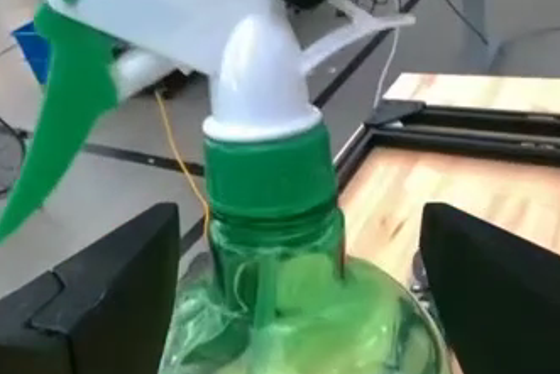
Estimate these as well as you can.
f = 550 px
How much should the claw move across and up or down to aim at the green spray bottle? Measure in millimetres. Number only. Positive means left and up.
(-2, -30)

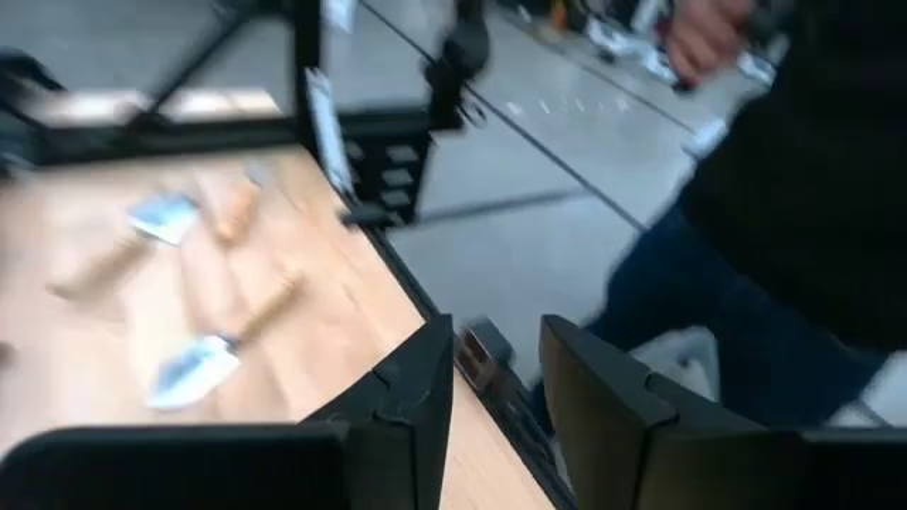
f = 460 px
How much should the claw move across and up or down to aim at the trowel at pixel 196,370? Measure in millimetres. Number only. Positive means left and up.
(220, -153)

